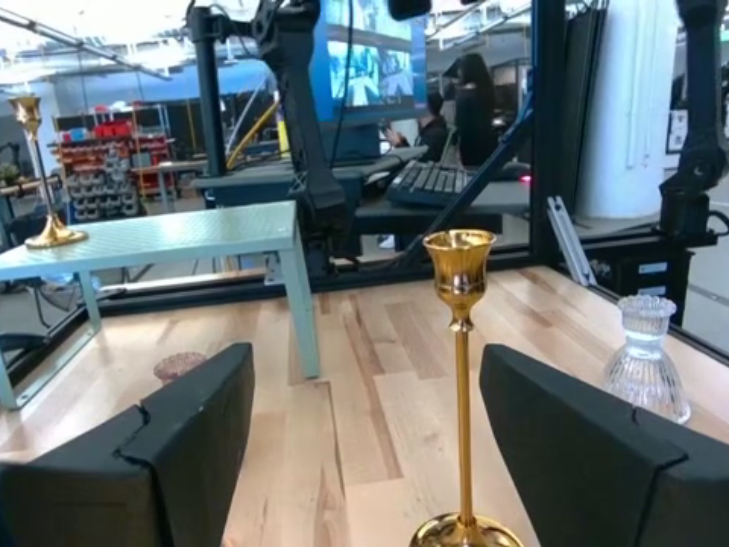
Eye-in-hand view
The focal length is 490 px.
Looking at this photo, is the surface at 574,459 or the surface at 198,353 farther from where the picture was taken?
The surface at 198,353 is the farther one.
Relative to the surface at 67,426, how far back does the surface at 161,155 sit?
300.8 centimetres behind.
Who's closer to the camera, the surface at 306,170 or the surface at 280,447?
The surface at 280,447 is nearer.
